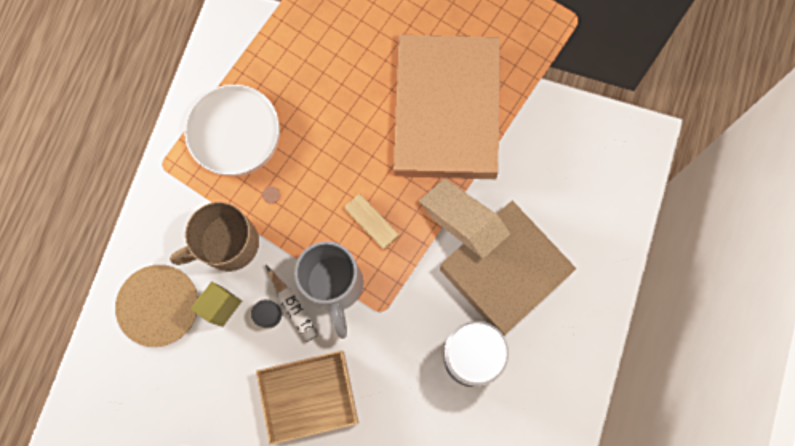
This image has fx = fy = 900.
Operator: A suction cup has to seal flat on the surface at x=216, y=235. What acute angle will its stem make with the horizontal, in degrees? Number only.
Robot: 90
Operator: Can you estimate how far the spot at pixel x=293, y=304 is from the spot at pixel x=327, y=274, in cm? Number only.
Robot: 5.3
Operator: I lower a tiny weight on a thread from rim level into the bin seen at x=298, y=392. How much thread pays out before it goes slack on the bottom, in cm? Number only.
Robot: 2.8
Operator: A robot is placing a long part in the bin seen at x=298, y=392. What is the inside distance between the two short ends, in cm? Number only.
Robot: 9.4
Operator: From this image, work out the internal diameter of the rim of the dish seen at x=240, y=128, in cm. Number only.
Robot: 11.0
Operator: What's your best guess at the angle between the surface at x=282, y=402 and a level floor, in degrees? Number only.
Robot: 0
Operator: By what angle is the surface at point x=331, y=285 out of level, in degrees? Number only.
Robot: 0
